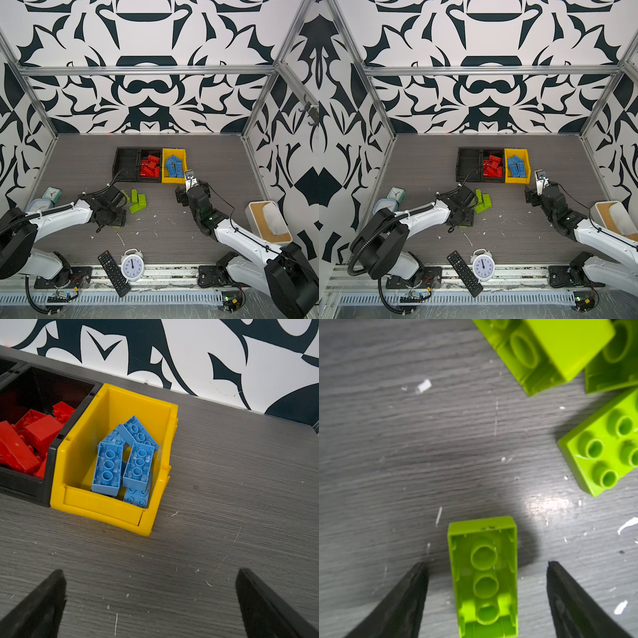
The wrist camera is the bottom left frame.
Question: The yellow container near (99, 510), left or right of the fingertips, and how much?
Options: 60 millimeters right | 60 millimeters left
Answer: 60 millimeters left

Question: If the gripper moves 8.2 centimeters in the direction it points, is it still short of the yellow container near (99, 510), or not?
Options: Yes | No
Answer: Yes

